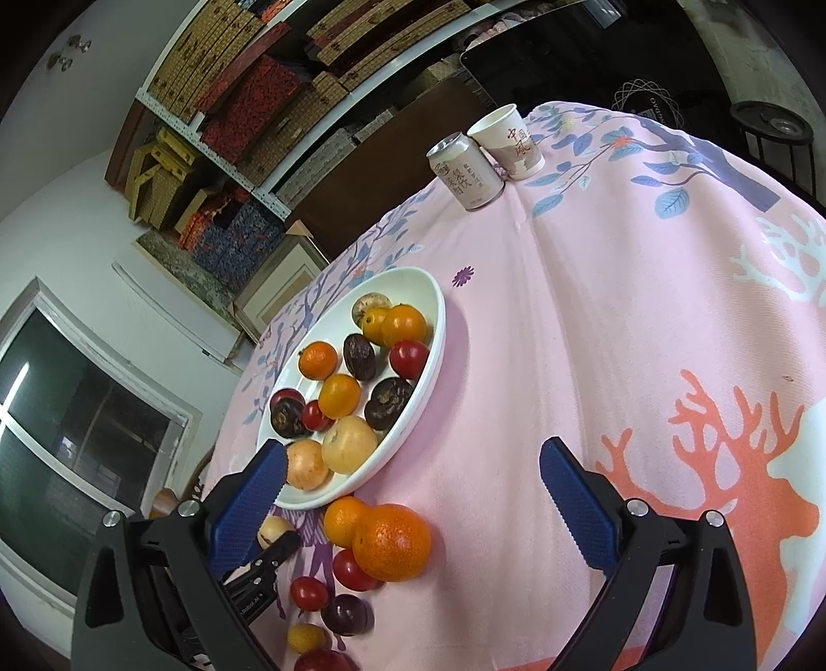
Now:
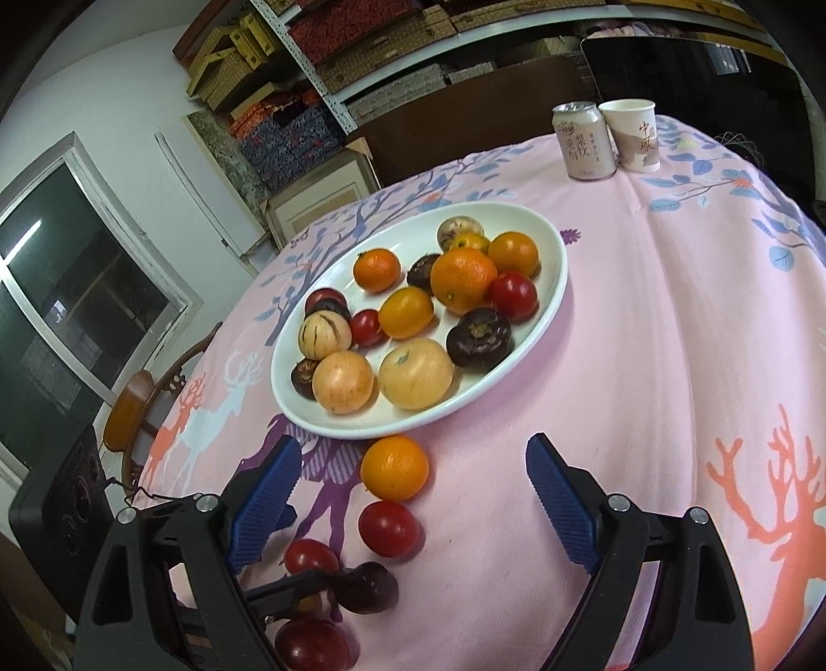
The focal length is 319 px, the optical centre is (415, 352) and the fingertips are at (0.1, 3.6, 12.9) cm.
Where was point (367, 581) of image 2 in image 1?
[342, 610]
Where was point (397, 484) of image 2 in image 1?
[349, 533]
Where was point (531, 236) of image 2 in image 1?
[415, 303]
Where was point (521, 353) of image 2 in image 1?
[413, 408]
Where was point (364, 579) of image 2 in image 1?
[339, 608]
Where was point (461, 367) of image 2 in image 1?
[379, 430]
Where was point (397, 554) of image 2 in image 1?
[367, 587]
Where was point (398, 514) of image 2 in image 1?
[354, 556]
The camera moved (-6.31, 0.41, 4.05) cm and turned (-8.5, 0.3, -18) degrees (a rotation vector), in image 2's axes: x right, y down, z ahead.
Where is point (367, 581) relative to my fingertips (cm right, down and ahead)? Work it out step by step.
Same point in image 1: (342, 610)
Lens distortion: too large to triangulate
Depth: about 12.1 cm
Right of the camera: about -2.3 cm
Down from the camera: about 10.9 cm
From the fingertips = (right, down, depth) - fingertips = (-2.3, 10.9, 12.1) - (0.1, 3.6, 12.9) = (-2.4, 7.3, -0.8) cm
Between the fingers? no
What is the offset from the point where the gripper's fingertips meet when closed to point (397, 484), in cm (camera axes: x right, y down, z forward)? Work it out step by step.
Same point in image 1: (349, 533)
Lens distortion: too large to triangulate
Depth: about 14.8 cm
Right of the camera: about -0.9 cm
Down from the camera: about 6.5 cm
From the fingertips = (right, down, depth) - fingertips = (-0.9, 6.5, 14.8) - (0.1, 3.6, 12.9) = (-1.0, 2.9, 1.9) cm
Between the fingers? no
